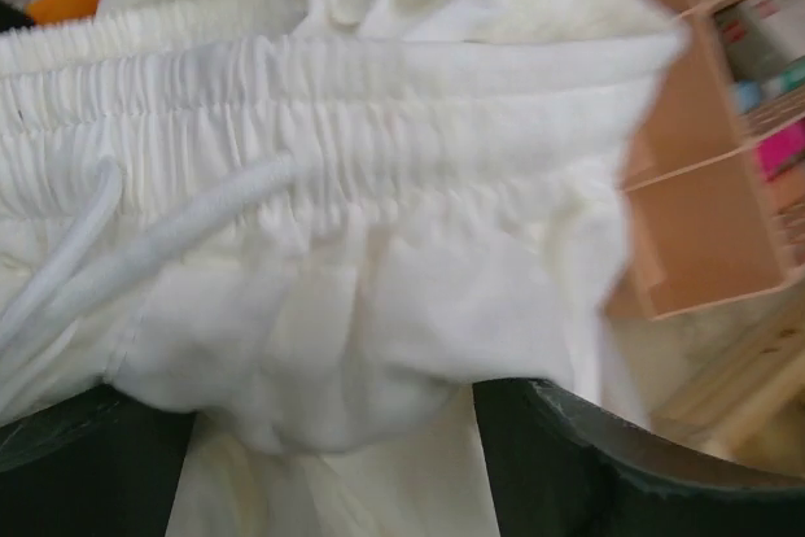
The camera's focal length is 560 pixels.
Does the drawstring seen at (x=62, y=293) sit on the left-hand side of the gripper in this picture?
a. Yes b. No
a
